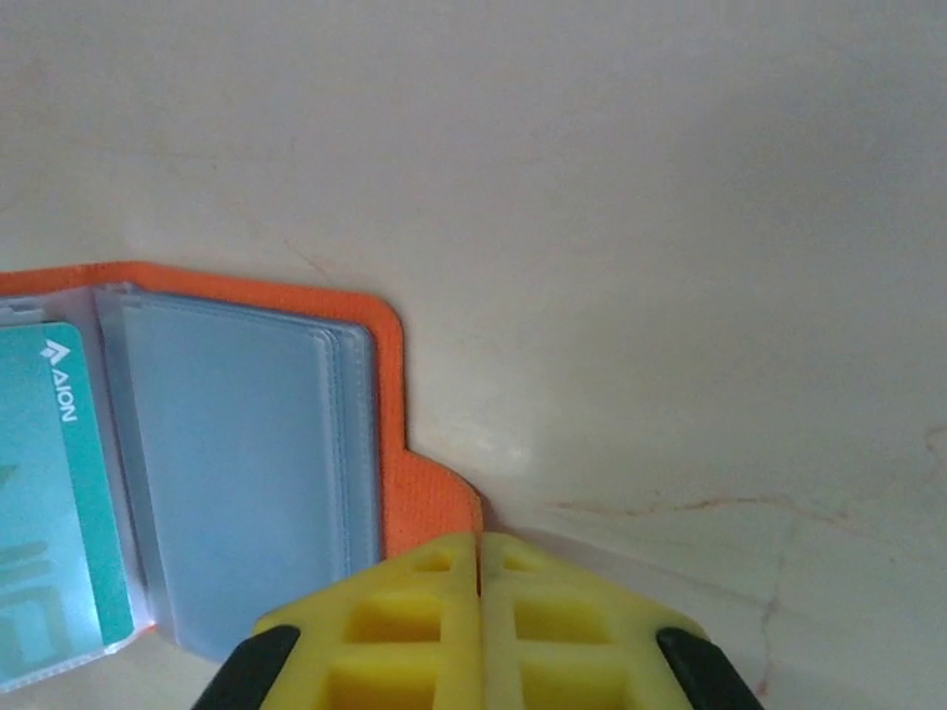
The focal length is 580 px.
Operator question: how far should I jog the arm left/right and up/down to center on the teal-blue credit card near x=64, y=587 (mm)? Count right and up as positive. [-97, -37]
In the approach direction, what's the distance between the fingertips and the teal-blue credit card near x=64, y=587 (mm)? 26
